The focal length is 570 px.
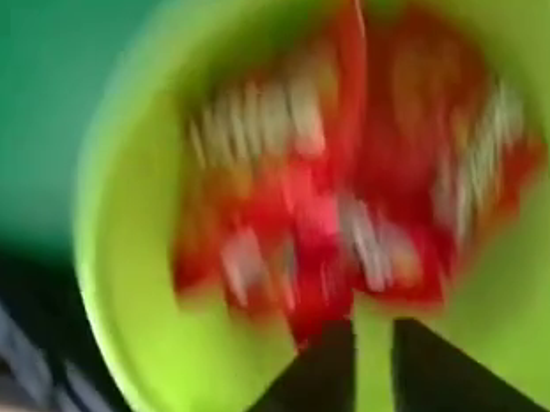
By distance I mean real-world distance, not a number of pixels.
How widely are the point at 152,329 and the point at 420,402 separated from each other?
8.8 centimetres

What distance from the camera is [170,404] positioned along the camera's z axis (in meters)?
0.140

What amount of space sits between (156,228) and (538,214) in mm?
112

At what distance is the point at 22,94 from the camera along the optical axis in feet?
0.730

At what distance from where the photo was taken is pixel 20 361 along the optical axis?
0.203 m

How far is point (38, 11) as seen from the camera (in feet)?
0.694

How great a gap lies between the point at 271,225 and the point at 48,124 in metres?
0.111

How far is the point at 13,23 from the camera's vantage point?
213 millimetres

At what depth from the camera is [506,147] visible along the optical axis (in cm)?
16.0

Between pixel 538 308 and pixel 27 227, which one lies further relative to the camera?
pixel 27 227

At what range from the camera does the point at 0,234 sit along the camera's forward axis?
9.60 inches

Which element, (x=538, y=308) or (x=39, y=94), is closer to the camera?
(x=538, y=308)

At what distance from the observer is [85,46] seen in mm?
216

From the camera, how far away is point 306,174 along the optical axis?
158mm

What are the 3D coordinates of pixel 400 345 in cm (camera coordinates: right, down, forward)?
(2.0, 2.3, 9.0)

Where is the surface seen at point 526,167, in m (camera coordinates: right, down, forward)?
(0.073, -0.011, 0.161)

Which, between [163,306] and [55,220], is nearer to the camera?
[163,306]

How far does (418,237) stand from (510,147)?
3.7cm

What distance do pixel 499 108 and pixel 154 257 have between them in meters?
0.104

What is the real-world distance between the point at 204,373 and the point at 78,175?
0.370 ft

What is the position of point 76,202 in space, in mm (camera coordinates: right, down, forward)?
(-79, -1, 239)
